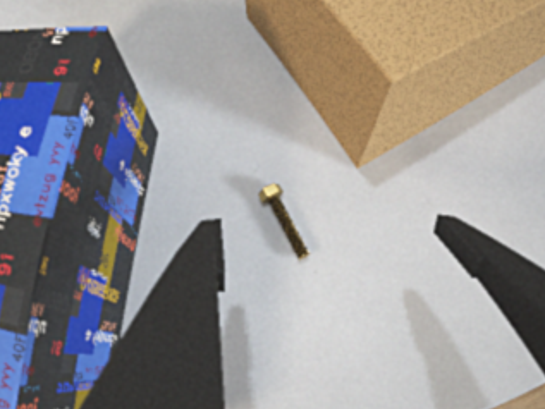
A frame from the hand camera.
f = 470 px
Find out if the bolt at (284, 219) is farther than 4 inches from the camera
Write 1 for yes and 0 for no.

1

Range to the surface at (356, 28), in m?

approx. 0.153 metres

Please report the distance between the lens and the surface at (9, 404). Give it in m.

approx. 0.104 metres

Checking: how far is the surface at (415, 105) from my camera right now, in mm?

approx. 180 millimetres

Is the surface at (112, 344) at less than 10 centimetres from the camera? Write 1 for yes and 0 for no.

0

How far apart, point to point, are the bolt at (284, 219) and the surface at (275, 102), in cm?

approx. 6.3 centimetres

